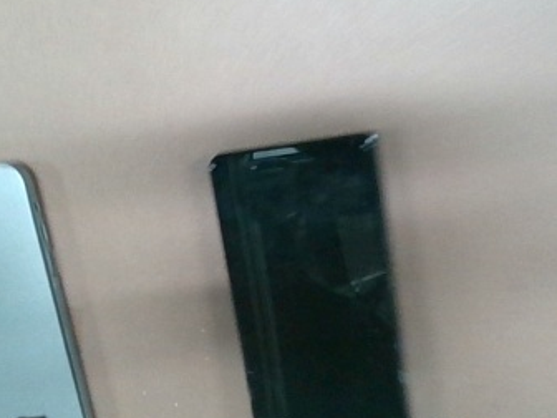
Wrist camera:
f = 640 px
What's the distance to the phone seen at (315, 302) from the camera position? (Unit: m) Answer in JSON.
=> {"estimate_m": 0.279}
What's the distance to the spot at (58, 367) from the camera position? (Unit: m) Answer in JSON.
=> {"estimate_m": 0.298}
What's the distance to the spot at (539, 67) from the camera position? (Unit: m) Answer in JSON.
=> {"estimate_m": 0.253}
What's the distance to the spot at (380, 0) from the camera position? (Unit: m) Answer in JSON.
=> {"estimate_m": 0.254}
